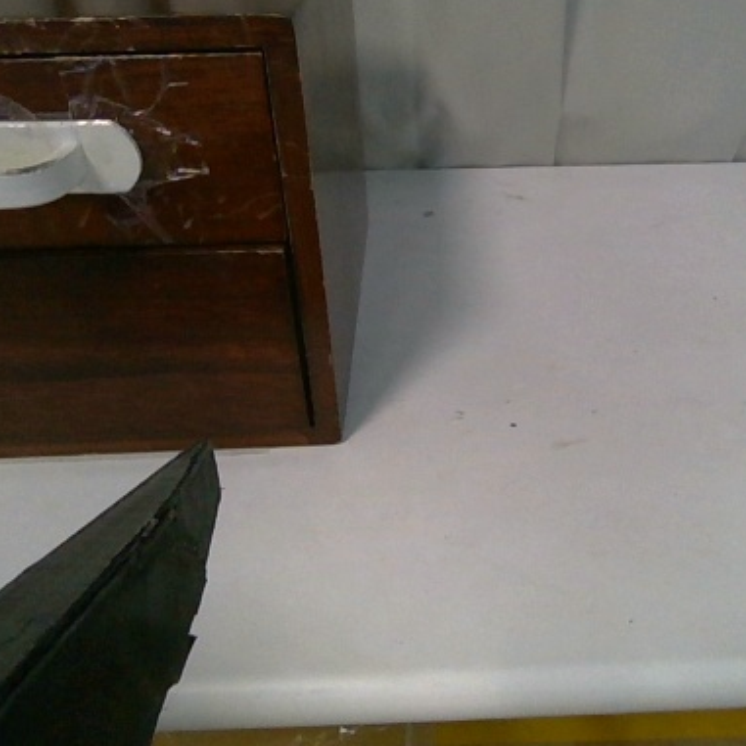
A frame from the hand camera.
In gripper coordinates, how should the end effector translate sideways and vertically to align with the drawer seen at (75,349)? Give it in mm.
left 183 millimeters / down 132 millimeters
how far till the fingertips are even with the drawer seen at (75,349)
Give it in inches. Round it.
8 inches
